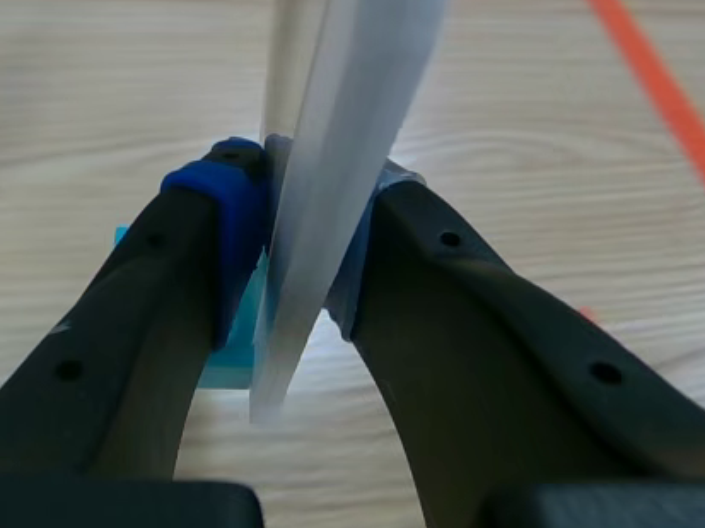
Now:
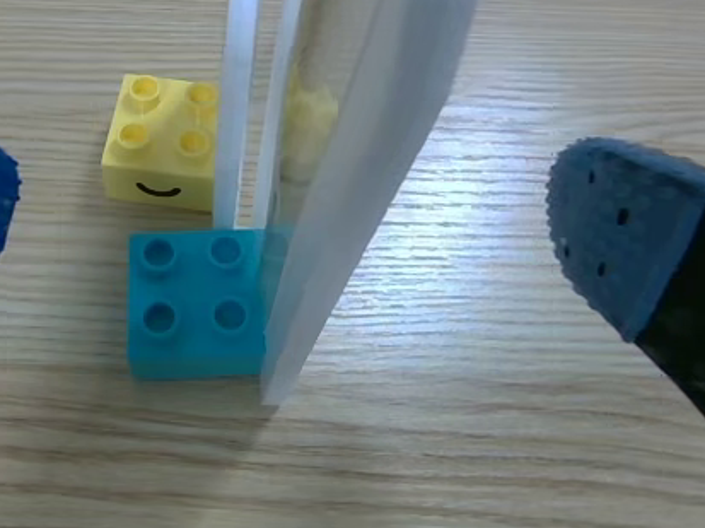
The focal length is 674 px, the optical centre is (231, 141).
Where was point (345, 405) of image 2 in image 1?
hidden
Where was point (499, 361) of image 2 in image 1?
hidden
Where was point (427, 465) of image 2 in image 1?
hidden
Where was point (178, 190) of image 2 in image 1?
out of view
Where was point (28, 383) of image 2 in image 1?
out of view
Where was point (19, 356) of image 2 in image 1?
out of view
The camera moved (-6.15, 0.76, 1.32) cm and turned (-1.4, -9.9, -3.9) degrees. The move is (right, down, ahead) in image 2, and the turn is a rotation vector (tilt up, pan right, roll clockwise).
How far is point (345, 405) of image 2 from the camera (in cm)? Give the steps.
Same point in image 1: hidden, so can't triangulate
Depth by eye: about 16.5 cm
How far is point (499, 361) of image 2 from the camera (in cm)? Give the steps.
Same point in image 1: hidden, so can't triangulate
Depth by eye: about 17.4 cm
